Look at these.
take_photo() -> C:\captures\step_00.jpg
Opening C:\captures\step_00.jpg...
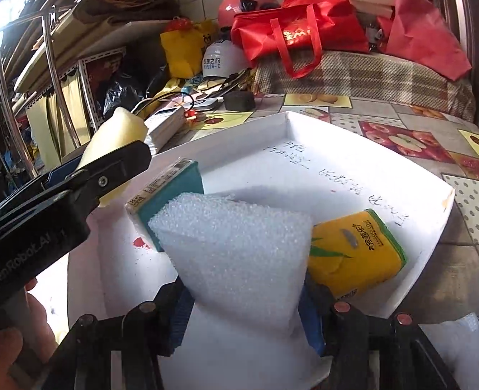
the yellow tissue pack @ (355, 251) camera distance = 11.7 cm
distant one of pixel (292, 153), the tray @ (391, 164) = Pixel (292, 153)
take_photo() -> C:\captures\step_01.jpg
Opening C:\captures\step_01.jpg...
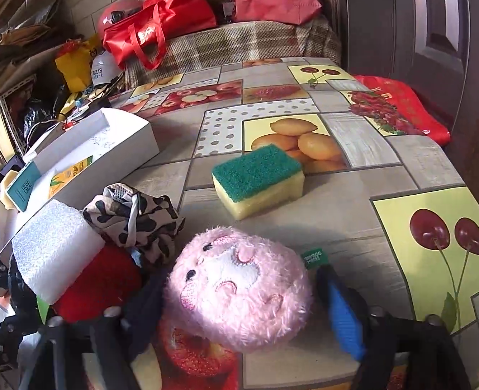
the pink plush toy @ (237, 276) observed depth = 8.4 cm
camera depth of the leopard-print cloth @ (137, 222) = 11.9 cm
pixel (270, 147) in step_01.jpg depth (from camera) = 17.5 cm
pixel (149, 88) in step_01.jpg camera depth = 52.9 cm
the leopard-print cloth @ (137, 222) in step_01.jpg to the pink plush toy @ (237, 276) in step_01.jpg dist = 7.1 cm
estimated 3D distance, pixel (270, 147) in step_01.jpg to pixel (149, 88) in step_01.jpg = 52.0 cm
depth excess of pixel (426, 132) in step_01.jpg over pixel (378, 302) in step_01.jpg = 26.6 cm
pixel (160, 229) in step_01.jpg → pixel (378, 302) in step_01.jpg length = 14.0 cm
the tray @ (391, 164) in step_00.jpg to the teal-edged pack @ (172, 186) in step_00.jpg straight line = 20.9 cm
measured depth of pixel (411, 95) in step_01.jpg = 44.4 cm
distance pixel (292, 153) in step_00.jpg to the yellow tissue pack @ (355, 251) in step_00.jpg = 18.1 cm
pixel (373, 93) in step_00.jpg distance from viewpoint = 51.4 cm
